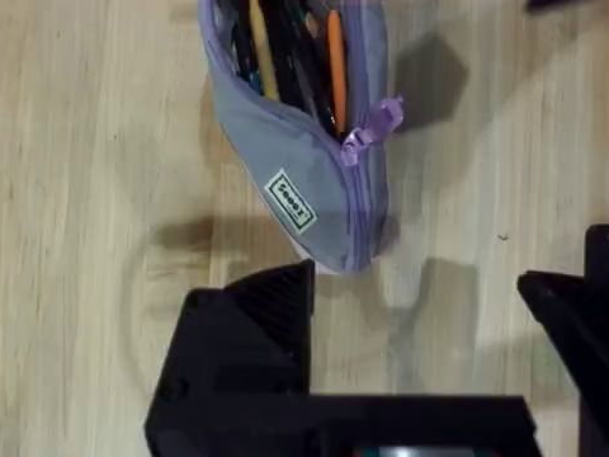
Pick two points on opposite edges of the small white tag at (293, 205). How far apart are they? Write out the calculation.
Real size ~ 3.8 cm
Opposite edges: (273, 178), (308, 226)
Size in pixels = sqrt((308 - 273)**2 + (226 - 178)**2) = 59 px
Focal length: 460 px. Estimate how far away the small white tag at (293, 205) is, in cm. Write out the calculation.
Distance = focal length * real size / size in pixels = 460 * 3.8 / 59 = 29.6 cm
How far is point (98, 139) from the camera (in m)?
0.341
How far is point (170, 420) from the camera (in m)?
0.105
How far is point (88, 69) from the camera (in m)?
0.343
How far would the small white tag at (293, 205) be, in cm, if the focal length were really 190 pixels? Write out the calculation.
Distance = focal length * real size / size in pixels = 190 * 3.8 / 59 = 12.2 cm
